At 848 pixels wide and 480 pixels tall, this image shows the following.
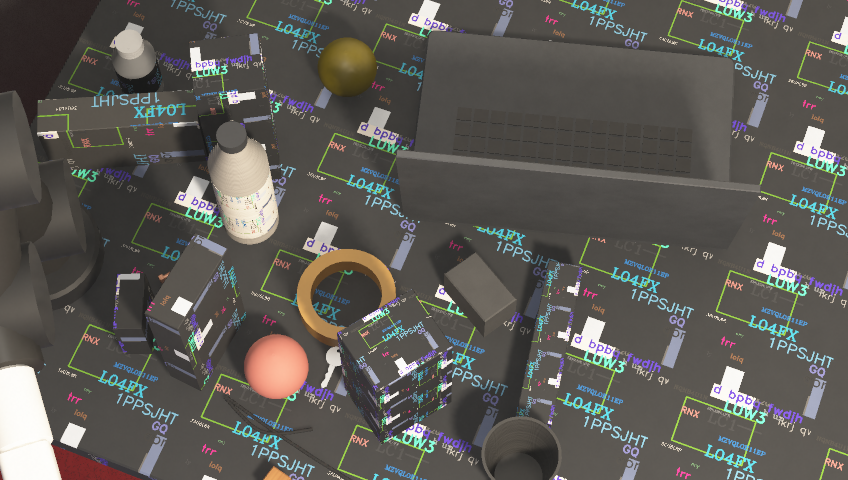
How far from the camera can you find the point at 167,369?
1.777m

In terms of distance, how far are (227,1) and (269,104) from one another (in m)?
0.260

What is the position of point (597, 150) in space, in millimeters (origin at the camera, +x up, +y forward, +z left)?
(99, 1868, -193)

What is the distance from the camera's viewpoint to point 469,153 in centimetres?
186.8

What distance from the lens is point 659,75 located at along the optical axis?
190.8cm

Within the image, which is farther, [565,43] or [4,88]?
[4,88]

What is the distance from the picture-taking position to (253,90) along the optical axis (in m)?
1.688

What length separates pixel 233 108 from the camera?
1.715m

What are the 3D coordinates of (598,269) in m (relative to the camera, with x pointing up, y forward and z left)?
(-0.032, 1.821, -0.189)

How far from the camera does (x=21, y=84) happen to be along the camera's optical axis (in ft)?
7.330

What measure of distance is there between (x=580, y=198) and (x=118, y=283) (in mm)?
483

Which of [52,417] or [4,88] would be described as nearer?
[52,417]

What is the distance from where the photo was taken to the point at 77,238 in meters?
1.707

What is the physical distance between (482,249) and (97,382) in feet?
1.427

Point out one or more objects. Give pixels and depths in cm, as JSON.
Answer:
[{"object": "key", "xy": [332, 363], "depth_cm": 177.4}, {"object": "bottle", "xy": [136, 64], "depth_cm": 184.3}]

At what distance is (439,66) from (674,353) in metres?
0.425

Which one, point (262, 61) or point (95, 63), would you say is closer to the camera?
point (262, 61)

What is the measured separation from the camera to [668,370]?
1772mm
